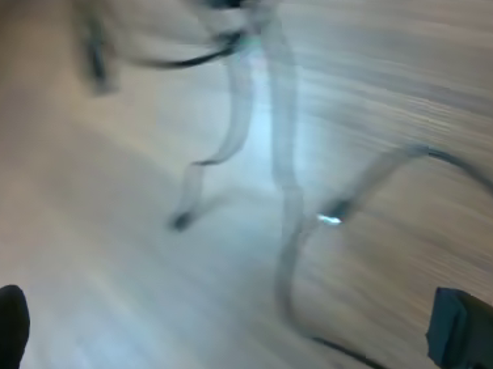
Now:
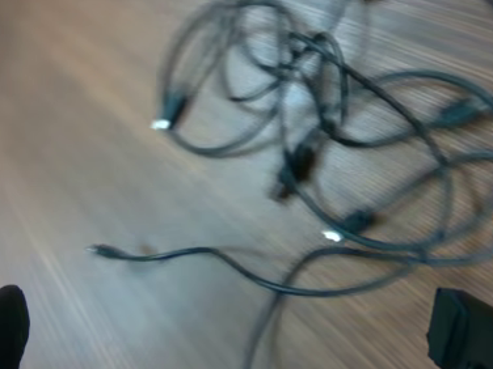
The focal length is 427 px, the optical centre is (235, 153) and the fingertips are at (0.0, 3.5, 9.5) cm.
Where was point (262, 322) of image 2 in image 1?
[282, 283]
